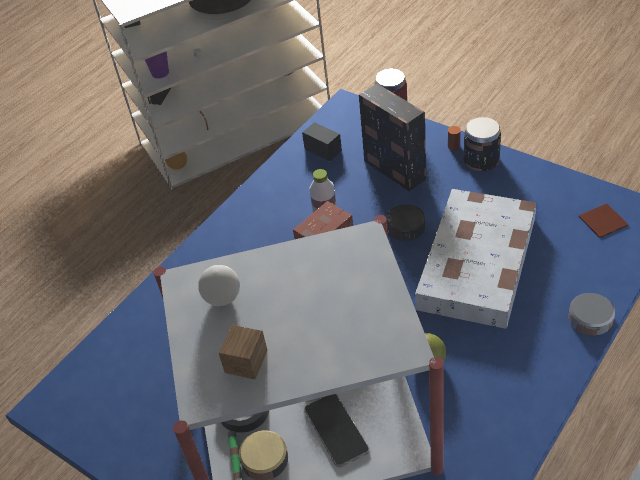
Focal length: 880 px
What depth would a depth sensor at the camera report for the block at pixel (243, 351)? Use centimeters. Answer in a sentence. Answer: The block at pixel (243, 351) lies at roughly 130 cm from the camera.
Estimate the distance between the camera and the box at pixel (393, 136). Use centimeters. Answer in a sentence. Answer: From where the picture was taken, the box at pixel (393, 136) is about 196 cm away.
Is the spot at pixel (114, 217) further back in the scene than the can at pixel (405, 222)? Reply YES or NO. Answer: YES
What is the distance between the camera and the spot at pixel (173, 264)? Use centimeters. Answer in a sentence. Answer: By my estimate, the spot at pixel (173, 264) is 195 cm from the camera.
